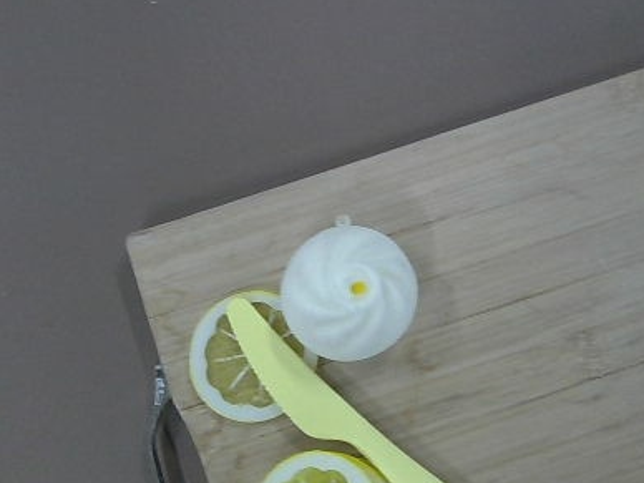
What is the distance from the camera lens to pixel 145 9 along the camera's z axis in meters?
0.385

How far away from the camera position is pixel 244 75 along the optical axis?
0.382 meters

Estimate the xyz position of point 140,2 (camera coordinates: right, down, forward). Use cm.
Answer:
(-9.0, -11.9, 38.6)

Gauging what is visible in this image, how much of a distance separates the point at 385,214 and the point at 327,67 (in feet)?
0.267

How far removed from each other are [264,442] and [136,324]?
8.4 centimetres

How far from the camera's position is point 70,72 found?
38.2 cm

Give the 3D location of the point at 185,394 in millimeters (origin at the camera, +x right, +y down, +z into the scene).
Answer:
(-63, 70, 354)

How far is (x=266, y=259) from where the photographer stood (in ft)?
1.180

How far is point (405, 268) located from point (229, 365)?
0.300ft

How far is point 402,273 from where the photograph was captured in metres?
0.331

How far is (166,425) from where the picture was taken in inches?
14.41

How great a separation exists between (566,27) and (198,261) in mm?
215

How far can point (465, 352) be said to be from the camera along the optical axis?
357 mm

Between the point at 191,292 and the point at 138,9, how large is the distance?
0.477ft

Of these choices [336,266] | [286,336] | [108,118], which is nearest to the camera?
[336,266]

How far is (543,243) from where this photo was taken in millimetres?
361

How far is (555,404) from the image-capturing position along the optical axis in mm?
355

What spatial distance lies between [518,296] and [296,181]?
4.68 inches

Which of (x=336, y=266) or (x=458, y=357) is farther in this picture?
(x=458, y=357)

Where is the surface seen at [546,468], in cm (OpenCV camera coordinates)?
(10.3, 10.4, 35.3)

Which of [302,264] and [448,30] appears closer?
[302,264]

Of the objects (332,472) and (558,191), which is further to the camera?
(558,191)

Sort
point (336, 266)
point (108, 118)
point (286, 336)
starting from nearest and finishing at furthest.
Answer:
point (336, 266) < point (286, 336) < point (108, 118)
